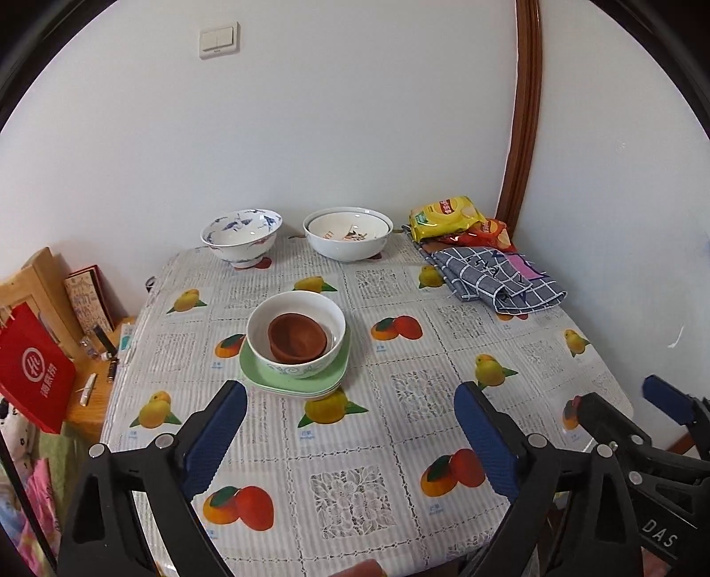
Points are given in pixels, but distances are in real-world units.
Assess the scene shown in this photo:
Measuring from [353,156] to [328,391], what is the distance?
1.781 feet

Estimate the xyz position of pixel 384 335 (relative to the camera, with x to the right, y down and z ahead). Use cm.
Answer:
(5.2, 4.1, 42.8)

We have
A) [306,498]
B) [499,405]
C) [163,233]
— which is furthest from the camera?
[163,233]

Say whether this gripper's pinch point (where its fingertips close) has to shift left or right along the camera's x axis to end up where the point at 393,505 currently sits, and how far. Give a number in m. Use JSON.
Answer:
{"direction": "right", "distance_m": 0.046}

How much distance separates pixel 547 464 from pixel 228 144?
0.700m

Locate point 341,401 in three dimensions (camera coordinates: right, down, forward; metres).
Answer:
(-0.011, 0.118, 0.337)

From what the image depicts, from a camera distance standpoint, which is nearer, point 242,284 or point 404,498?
point 404,498

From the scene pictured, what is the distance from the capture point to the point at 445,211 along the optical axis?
0.614 metres

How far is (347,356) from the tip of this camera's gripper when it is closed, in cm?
21.5

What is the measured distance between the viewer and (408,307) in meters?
0.478

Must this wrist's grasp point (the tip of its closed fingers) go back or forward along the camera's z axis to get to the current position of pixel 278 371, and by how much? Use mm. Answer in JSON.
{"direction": "forward", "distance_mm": 170}

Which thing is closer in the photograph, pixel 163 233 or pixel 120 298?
pixel 163 233

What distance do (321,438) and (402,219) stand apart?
617 millimetres

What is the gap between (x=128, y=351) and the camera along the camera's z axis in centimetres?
36.3

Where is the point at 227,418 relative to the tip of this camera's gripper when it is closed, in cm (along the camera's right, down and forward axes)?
(-4.7, 0.7, -3.9)

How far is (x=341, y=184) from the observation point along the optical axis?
24.82 inches

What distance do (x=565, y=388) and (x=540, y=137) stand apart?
68.6 centimetres

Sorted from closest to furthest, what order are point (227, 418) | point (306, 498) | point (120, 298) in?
1. point (227, 418)
2. point (306, 498)
3. point (120, 298)

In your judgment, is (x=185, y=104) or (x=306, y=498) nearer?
(x=306, y=498)

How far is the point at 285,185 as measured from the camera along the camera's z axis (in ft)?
1.970

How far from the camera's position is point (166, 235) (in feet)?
1.924

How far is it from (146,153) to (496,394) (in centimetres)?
86.4

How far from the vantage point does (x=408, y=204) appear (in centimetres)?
70.2

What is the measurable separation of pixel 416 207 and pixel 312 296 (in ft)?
1.613

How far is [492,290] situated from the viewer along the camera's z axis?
42.5 cm

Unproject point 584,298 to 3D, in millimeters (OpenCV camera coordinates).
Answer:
(611, -30, 522)

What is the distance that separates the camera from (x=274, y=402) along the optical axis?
331mm
